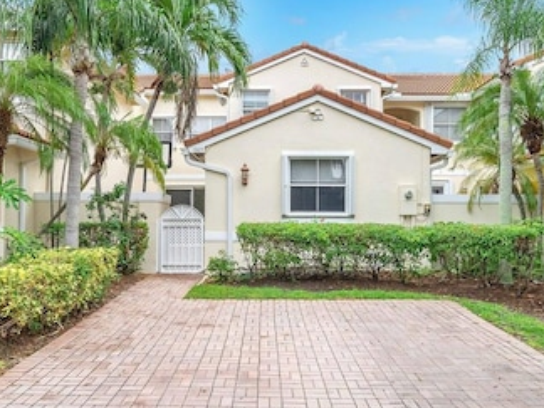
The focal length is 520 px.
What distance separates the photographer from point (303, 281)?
12111 mm

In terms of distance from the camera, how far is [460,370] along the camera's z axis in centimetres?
597

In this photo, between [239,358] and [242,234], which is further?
[242,234]

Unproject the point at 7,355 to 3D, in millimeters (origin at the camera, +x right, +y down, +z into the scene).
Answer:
(-3360, 1922, 6483)

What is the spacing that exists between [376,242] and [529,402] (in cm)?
677

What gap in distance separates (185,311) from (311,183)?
19.8ft

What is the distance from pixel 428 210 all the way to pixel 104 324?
29.4 ft

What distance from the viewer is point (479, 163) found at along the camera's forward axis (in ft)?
51.2

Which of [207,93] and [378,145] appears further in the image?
[207,93]

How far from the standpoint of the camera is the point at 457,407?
4832 mm

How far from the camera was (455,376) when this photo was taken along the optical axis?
572 centimetres

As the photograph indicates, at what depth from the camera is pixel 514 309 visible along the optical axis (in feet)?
31.6

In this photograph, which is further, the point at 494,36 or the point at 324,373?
the point at 494,36

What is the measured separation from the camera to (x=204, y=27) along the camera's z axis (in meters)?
13.1

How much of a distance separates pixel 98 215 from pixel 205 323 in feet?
24.6

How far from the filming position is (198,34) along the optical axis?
13161 mm

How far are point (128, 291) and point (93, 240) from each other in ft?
9.35

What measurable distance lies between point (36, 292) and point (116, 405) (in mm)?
3086

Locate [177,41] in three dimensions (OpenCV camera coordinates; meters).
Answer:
(-2.06, -3.50, 11.28)

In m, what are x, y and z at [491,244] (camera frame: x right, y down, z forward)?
(4.54, 0.85, 10.88)

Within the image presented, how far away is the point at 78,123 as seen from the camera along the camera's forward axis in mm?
10519

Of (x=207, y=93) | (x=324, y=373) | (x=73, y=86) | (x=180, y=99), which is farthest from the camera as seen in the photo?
(x=207, y=93)

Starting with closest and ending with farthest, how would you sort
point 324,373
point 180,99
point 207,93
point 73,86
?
point 324,373 → point 73,86 → point 180,99 → point 207,93
